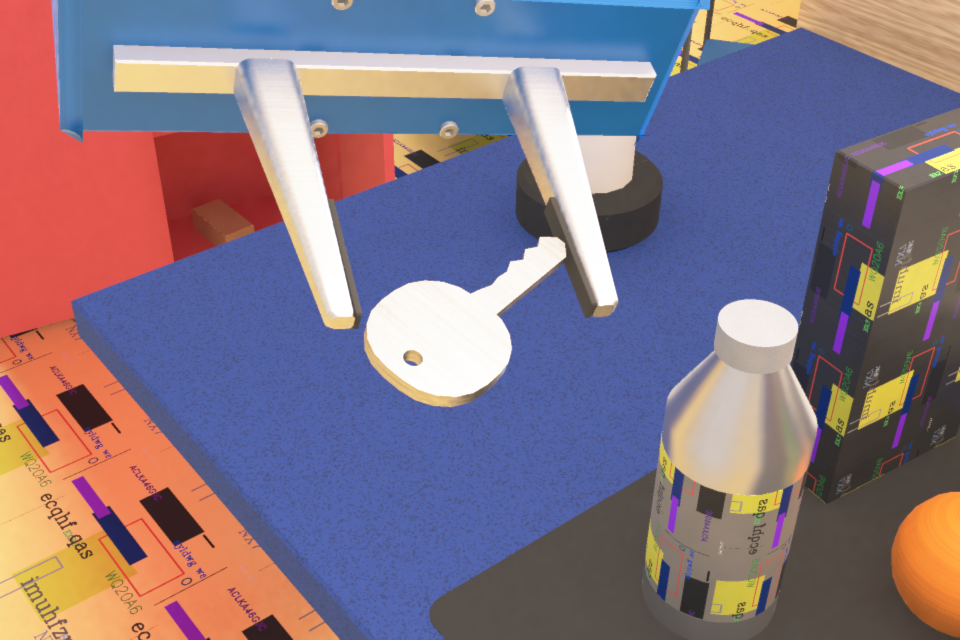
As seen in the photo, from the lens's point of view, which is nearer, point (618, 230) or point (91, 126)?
point (91, 126)

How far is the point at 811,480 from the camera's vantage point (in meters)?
0.604

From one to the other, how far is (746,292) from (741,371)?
290 millimetres

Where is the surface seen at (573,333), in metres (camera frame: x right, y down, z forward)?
(0.054, 0.008, 0.710)

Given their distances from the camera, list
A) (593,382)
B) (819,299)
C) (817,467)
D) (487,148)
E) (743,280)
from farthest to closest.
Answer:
(487,148), (743,280), (593,382), (817,467), (819,299)

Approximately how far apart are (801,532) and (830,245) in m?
0.142

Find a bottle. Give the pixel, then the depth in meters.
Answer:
[729,480], 0.474 meters

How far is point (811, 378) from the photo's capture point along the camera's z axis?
0.579 metres

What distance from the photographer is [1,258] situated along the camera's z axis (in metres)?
1.766

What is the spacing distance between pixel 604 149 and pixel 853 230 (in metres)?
0.249

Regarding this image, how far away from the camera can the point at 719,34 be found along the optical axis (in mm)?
2760

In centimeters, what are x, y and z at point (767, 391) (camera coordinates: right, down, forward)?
(10.9, 2.7, 46.5)

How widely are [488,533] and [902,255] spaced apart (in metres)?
0.227

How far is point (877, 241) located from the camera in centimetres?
51.5

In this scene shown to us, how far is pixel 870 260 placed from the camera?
52.2 cm

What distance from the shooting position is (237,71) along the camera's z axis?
27.3cm

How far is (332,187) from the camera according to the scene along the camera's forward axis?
79.90 inches

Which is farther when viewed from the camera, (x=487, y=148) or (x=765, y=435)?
(x=487, y=148)
